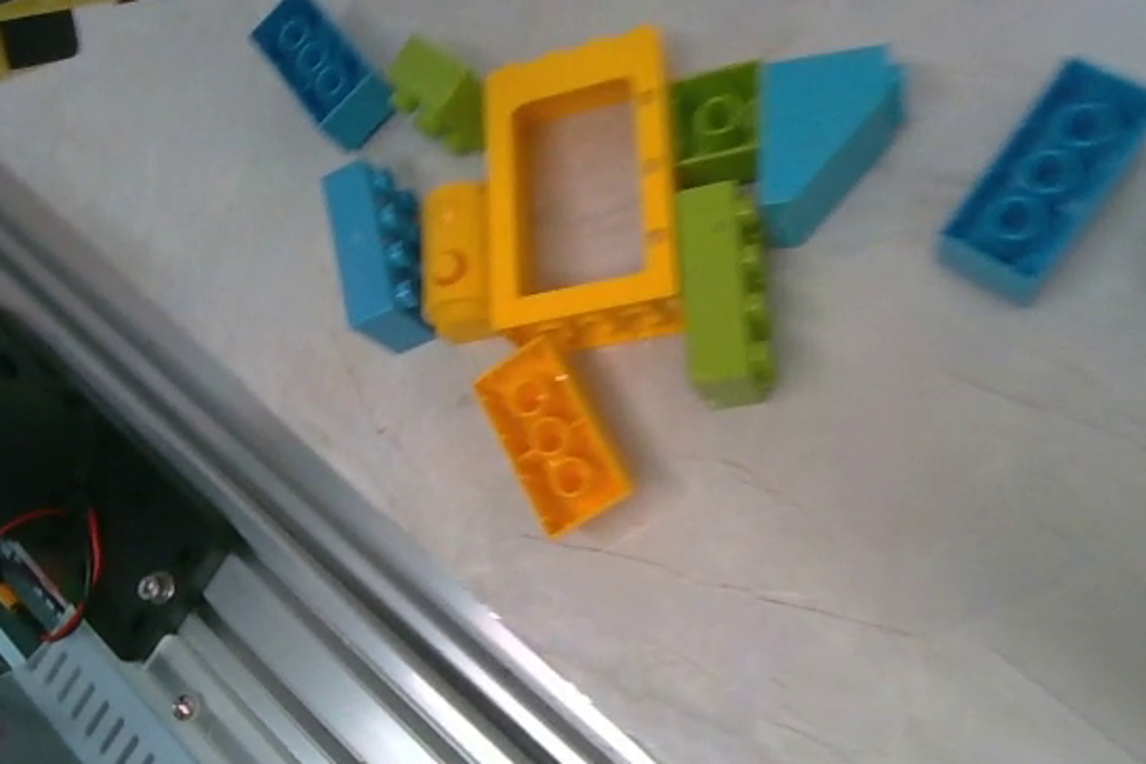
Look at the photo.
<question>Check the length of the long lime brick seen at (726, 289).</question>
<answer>68 mm.</answer>
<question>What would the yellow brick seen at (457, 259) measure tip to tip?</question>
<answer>54 mm.</answer>
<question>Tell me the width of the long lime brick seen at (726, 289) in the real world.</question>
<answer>26 mm.</answer>
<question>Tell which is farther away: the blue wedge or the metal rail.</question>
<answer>The metal rail.</answer>
